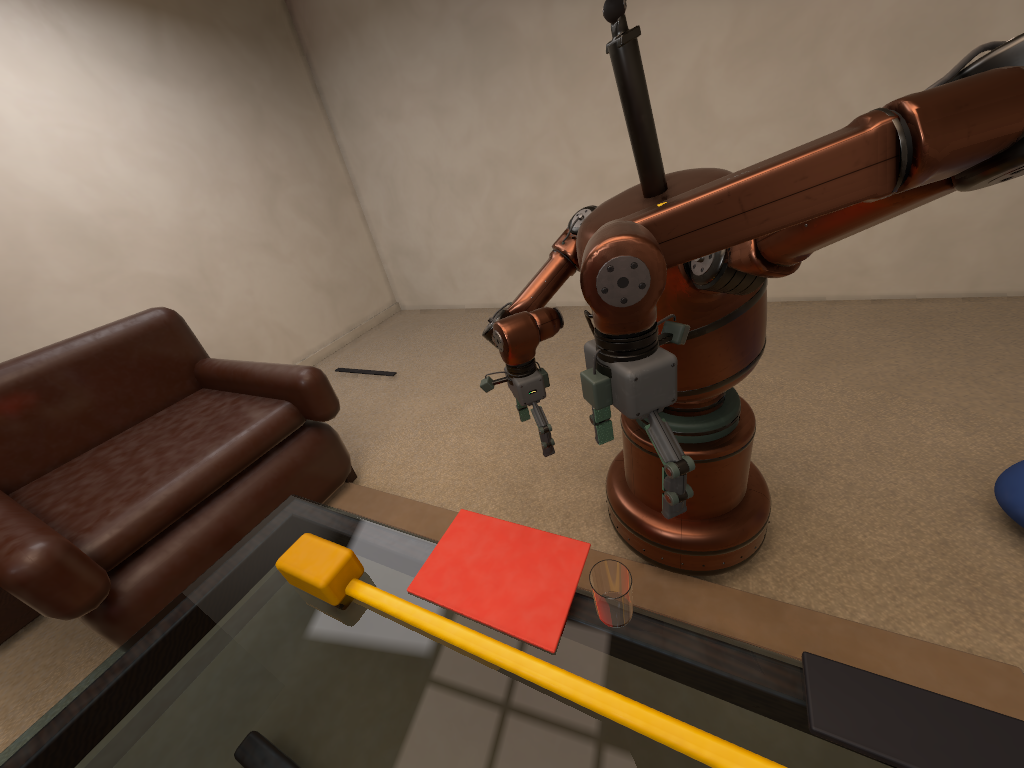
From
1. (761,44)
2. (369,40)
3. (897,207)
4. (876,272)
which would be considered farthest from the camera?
(369,40)

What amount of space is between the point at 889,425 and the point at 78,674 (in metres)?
3.192

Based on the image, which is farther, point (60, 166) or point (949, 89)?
point (60, 166)

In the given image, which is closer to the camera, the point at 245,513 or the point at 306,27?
the point at 245,513

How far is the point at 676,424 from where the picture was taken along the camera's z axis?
3.536 feet

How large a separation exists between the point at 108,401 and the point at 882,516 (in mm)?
3071

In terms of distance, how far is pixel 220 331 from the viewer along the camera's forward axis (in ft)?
9.183

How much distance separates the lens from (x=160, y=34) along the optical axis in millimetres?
2398

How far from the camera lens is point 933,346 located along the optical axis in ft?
6.409

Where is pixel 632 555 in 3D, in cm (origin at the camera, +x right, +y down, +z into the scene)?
(41.3, 58.8, 134.2)

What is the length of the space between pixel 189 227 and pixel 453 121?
6.492 feet

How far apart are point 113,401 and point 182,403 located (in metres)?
0.240

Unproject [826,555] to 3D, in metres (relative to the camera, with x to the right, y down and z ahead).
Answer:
(0.974, 0.531, 1.213)

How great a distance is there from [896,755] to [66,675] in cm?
233.2

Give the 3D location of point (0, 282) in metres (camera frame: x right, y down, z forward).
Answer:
(-2.530, -0.502, 1.938)

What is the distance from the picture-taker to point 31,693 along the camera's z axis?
4.467 ft

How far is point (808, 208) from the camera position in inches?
13.98

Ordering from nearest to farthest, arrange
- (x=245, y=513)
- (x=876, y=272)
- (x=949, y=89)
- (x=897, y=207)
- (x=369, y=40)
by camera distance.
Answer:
(x=949, y=89)
(x=897, y=207)
(x=245, y=513)
(x=876, y=272)
(x=369, y=40)

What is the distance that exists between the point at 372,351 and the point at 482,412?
5.346 feet

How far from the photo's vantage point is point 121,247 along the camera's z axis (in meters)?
2.313

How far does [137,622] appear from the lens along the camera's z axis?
4.076 ft

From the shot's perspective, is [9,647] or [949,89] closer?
[949,89]

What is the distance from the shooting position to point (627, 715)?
60.3 centimetres
